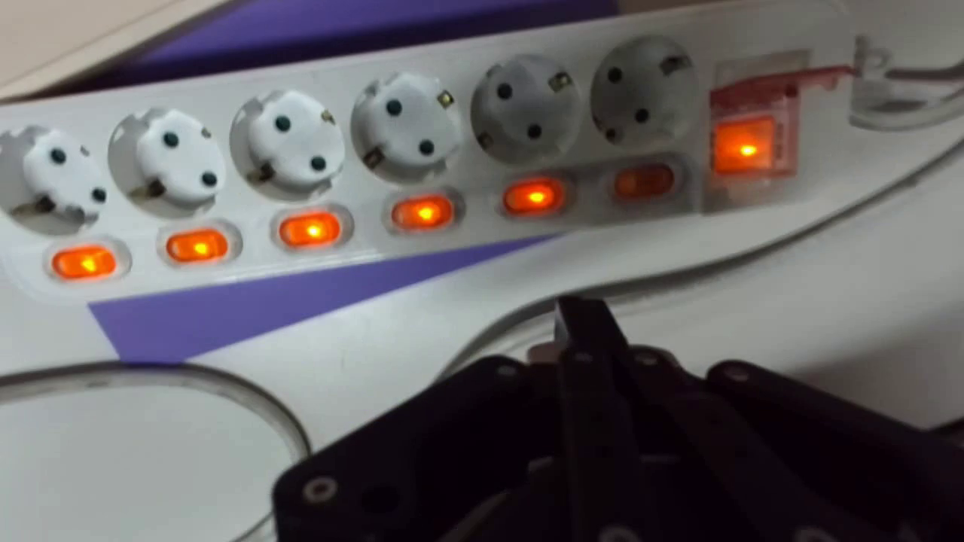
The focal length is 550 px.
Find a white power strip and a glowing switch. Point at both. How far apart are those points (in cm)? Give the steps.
White power strip: at (369, 226), depth ≈ 20.6 cm
Glowing switch: at (535, 196), depth ≈ 20.5 cm
Difference in the image plane ≈ 6.3 cm
Depth difference = 20.6 - 20.5 = 0.1 cm
Total distance = √(difference in the image plane² + depth difference²) = √(6.3² + 0.1²) = 6.3 cm
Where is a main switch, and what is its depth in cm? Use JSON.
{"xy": [745, 147], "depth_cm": 20.5}
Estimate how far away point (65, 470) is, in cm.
27.2
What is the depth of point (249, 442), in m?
0.27
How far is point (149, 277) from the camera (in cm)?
20.8
